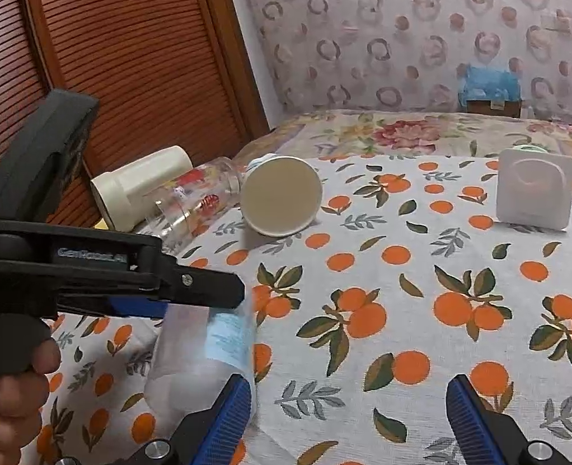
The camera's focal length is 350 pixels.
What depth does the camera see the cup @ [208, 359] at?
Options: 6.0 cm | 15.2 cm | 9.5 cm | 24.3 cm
15.2 cm

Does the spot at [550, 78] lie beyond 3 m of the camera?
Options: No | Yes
No

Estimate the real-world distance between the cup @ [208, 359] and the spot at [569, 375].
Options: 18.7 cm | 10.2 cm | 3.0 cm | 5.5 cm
18.7 cm

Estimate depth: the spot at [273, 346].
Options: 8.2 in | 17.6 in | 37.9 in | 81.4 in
8.2 in

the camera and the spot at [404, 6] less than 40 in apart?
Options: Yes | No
No

